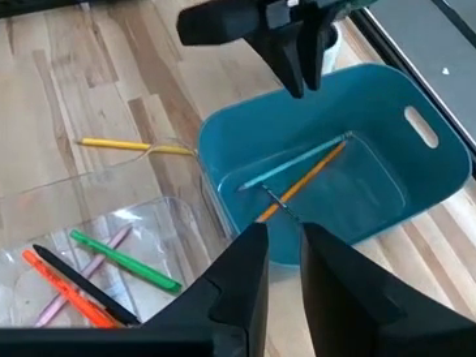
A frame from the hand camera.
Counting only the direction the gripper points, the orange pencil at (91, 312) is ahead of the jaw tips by 27 centimetres.
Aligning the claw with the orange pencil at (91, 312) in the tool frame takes 18 centimetres to the left and 24 centimetres down.
